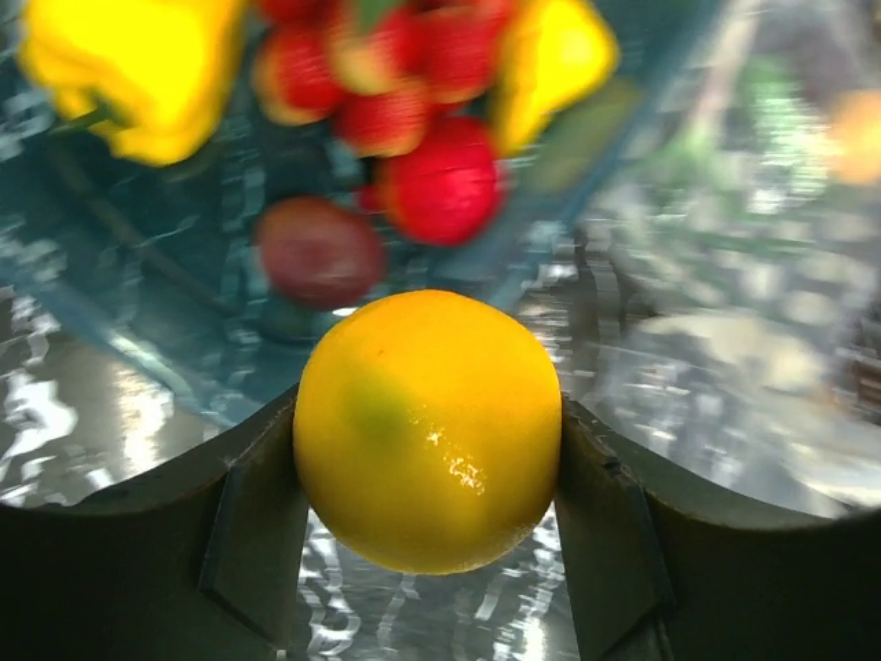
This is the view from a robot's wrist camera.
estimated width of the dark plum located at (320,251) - 2.6 in
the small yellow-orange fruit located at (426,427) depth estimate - 4.0 in
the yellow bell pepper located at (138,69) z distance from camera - 8.2 in
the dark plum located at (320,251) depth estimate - 10.4 in
